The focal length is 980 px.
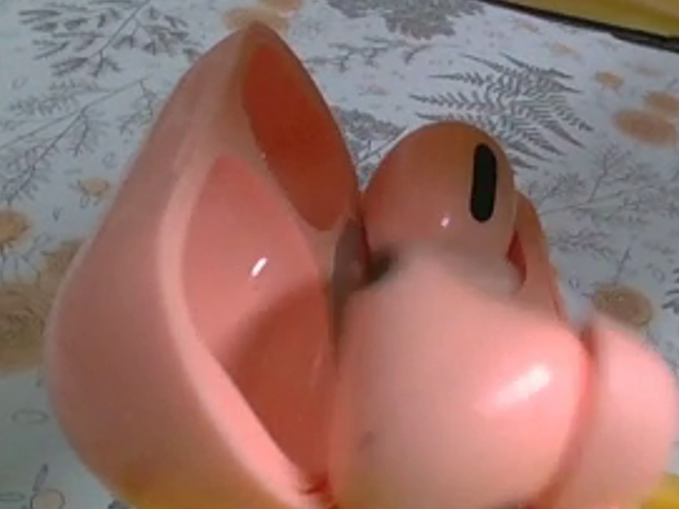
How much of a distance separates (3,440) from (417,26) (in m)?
0.39

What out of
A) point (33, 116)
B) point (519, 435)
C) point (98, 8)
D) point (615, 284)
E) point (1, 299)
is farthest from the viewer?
point (98, 8)

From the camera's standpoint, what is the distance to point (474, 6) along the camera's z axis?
656mm

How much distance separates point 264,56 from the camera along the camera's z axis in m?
0.09

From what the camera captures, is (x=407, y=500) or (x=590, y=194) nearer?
(x=407, y=500)

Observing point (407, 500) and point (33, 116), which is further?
point (33, 116)

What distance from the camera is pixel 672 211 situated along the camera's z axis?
48.4cm

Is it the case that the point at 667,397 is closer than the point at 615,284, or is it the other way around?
the point at 667,397

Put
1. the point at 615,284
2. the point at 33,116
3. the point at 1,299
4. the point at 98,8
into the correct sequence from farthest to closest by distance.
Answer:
the point at 98,8 > the point at 33,116 > the point at 615,284 > the point at 1,299

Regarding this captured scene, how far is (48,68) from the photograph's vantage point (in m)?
0.50

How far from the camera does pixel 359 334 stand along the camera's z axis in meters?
0.06

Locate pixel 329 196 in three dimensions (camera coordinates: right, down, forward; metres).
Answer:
(-0.001, -0.005, 0.089)

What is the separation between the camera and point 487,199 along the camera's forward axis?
0.09m

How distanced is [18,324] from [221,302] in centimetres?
31.1

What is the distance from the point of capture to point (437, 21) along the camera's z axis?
2.054 ft

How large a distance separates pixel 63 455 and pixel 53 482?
0.01 metres

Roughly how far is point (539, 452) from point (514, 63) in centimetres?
56.3

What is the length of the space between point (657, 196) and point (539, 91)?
11.1 centimetres

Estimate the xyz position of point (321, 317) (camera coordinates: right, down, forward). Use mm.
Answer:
(-1, 5, 75)

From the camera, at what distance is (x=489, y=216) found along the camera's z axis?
8.9 centimetres

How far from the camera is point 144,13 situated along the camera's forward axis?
56.8 cm

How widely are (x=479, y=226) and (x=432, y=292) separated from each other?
2.7 centimetres

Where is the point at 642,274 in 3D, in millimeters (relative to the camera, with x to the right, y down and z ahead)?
(138, 9, 437)
